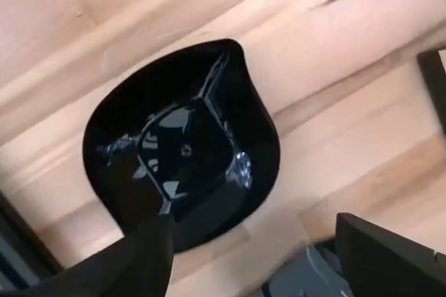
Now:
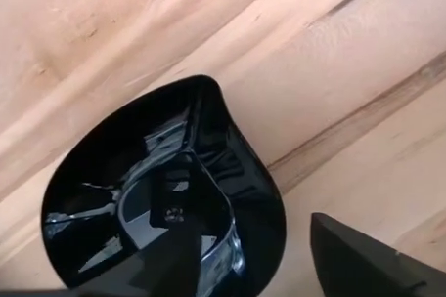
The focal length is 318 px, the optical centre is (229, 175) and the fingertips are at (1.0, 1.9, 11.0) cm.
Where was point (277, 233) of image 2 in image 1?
[275, 167]
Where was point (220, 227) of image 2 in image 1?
[225, 161]
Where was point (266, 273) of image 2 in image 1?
[260, 197]
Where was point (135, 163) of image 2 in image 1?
[161, 105]
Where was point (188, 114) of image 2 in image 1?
[214, 69]
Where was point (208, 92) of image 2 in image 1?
[233, 53]
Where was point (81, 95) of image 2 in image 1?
[116, 40]
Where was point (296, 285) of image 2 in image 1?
[275, 213]
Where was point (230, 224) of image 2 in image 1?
[233, 159]
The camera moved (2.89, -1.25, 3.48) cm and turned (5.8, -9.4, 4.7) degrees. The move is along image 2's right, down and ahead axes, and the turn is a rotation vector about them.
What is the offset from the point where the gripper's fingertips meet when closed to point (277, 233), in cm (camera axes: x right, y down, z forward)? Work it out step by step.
In image 1: (275, 167)
Lens distortion: small
Without the rotation = (275, 167) rotated by (-5.8, 9.4, -4.7) degrees = (331, 193)
Parallax in x = 331 - 277 = 54 px
Pixels from centre = 331 - 229 = 102 px
Depth = (focal length × move right - pixels from centre × move ahead) / parallax = (318 × 2.89 - 102 × 3.48) / 54 = (919.02 - 354.96) / 54 = 564.06 / 54 = 10.4 cm
Right of the camera = (x - centre x) × depth / focal length = (277 - 229) × 10.4 / 318 = 1.6 cm
Down from the camera = (y - centre y) × depth / focal length = (233 - 175) × 10.4 / 318 = 1.9 cm
From the fingertips = (right, down, depth) - fingertips = (1.6, 1.9, 10.4) - (1.0, 1.9, 11.0) = (0.6, 0.0, -0.6) cm
Between the fingers? yes
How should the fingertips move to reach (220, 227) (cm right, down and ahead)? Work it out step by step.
In image 1: (225, 161)
Lens distortion: small
Without the rotation = (225, 161) rotated by (-5.8, 9.4, -4.7) degrees = (278, 191)
Parallax in x = 278 - 220 = 58 px
Pixels from centre = 278 - 229 = 49 px
Depth = (focal length × move right - pixels from centre × move ahead) / parallax = (318 × 2.89 - 49 × 3.48) / 58 = (919.02 - 170.52) / 58 = 748.5 / 58 = 12.9 cm
Right of the camera = (x - centre x) × depth / focal length = (220 - 229) × 12.9 / 318 = -0.4 cm
Down from the camera = (y - centre y) × depth / focal length = (227 - 175) × 12.9 / 318 = 2.1 cm
From the fingertips = (right, down, depth) - fingertips = (-0.4, 2.1, 12.9) - (1.0, 1.9, 11.0) = (-1.4, 0.2, 1.9) cm
Between the fingers? no
